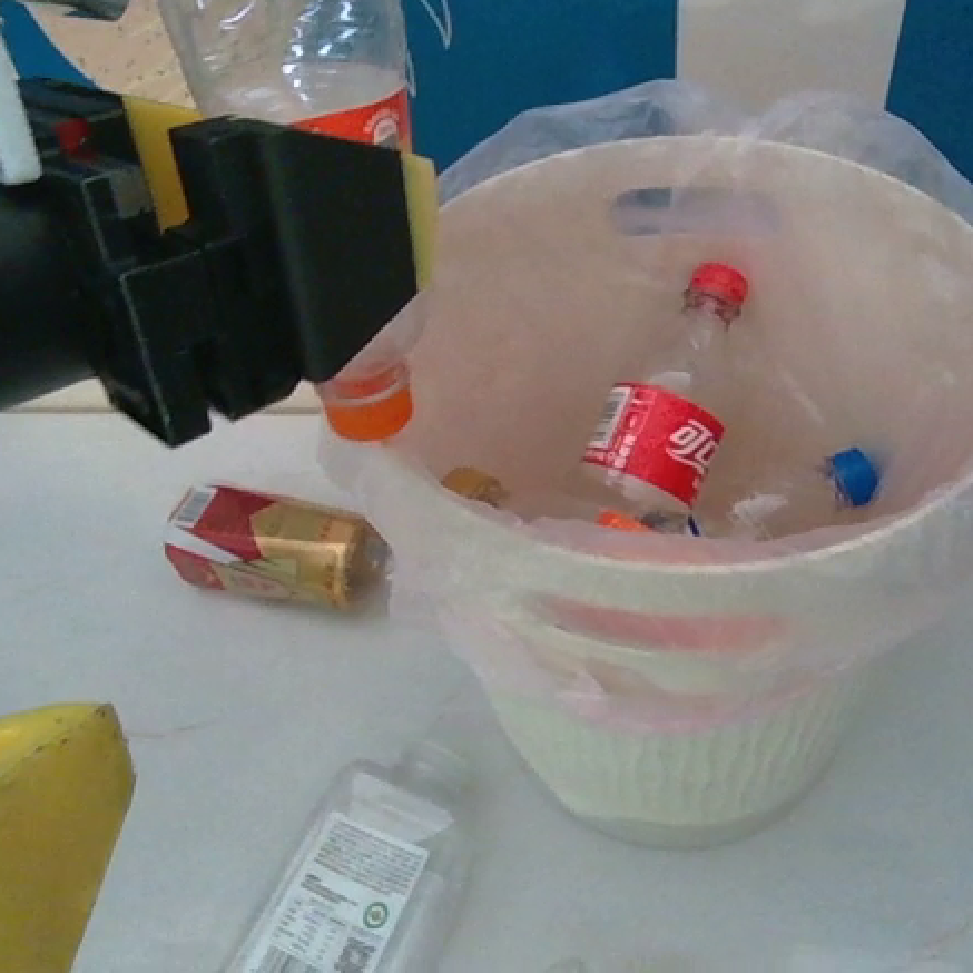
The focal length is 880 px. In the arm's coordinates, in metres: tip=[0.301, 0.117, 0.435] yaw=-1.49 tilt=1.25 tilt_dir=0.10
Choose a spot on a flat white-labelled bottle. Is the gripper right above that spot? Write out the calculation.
Flat white-labelled bottle: at (350, 873)
Spot straight below the gripper: below the image
Offset right in the image ≈ -0.131 m
Offset up in the image ≈ 0.111 m
Image right, in the arm's axes = (cos(yaw), sin(yaw)) = (cos(-1.49), sin(-1.49)) = (0.081, -0.997)
Image up, in the arm's axes = (-sin(yaw), cos(yaw)) = (0.997, 0.081)
Move = offset right × image right + offset up × image up = -0.131 × (0.081, -0.997) + 0.111 × (0.997, 0.081) = (0.100, 0.140) m
Goal = tip + move = (0.301, 0.117) + (0.100, 0.140) = (0.401, 0.257) m
Length of the move = √(0.100² + 0.140²) = 0.172 m
Lined up (within 0.02 m)? 0.172 ≥ 0.02, so no
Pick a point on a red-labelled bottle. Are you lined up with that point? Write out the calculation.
Red-labelled bottle: at (651, 439)
Spot straight below the gripper: below the image
Offset right in the image ≈ 0.031 m
Offset up in the image ≈ 0.252 m
Image right, in the arm's axes = (cos(yaw), sin(yaw)) = (cos(-1.49), sin(-1.49)) = (0.081, -0.997)
Image up, in the arm's axes = (-sin(yaw), cos(yaw)) = (0.997, 0.081)
Move = offset right × image right + offset up × image up = 0.031 × (0.081, -0.997) + 0.252 × (0.997, 0.081) = (0.254, -0.010) m
Goal = tip + move = (0.301, 0.117) + (0.254, -0.010) = (0.555, 0.107) m
Length of the move = √(0.254² + (-0.010)²) = 0.254 m
Lined up (within 0.02 m)? 0.254 ≥ 0.02, so no
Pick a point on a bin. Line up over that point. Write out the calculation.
Bin: at (773, 573)
Spot straight below the gripper: below the image
Offset right in the image ≈ 0.055 m
Offset up in the image ≈ 0.111 m
Image right, in the arm's axes = (cos(yaw), sin(yaw)) = (cos(-1.49), sin(-1.49)) = (0.081, -0.997)
Image up, in the arm's axes = (-sin(yaw), cos(yaw)) = (0.997, 0.081)
Move = offset right × image right + offset up × image up = 0.055 × (0.081, -0.997) + 0.111 × (0.997, 0.081) = (0.115, -0.046) m
Goal = tip + move = (0.301, 0.117) + (0.115, -0.046) = (0.416, 0.071) m
Length of the move = √(0.115² + (-0.046)²) = 0.124 m
Already lined up (within 0.02 m)? 0.124 ≥ 0.02, so no
